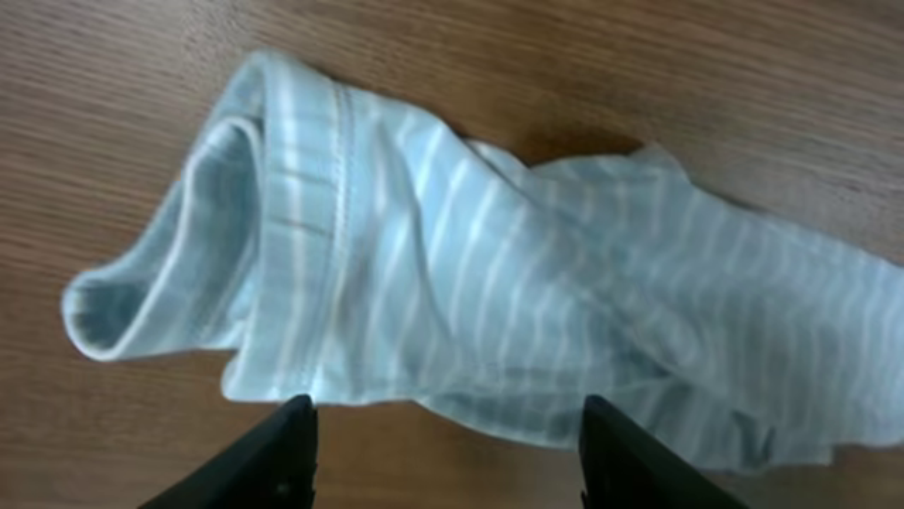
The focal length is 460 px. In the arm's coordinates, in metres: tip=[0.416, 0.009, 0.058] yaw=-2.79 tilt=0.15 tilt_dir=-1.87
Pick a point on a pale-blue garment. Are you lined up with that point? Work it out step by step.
Pale-blue garment: pixel (403, 269)
Going straight down, the gripper lands at: (435, 311)
Gap right in the picture: about -0.009 m
Gap up in the picture: about 0.015 m
Picture right, in the arm's axes = (cos(yaw), sin(yaw)) = (cos(-2.79), sin(-2.79)) = (-0.939, -0.344)
Picture up, in the arm's axes = (-sin(yaw), cos(yaw)) = (0.344, -0.939)
Move = gap right * picture right + gap up * picture up = -0.009 * (-0.939, -0.344) + 0.015 * (0.344, -0.939) = (0.014, -0.011) m
Target = tip + move = (0.416, 0.009) + (0.014, -0.011) = (0.430, -0.002) m
Distance to move = sqrt(0.014^2 + (-0.011)^2) = 0.018 m
Lined up (within 0.02 m)? 0.018 < 0.02, so yes
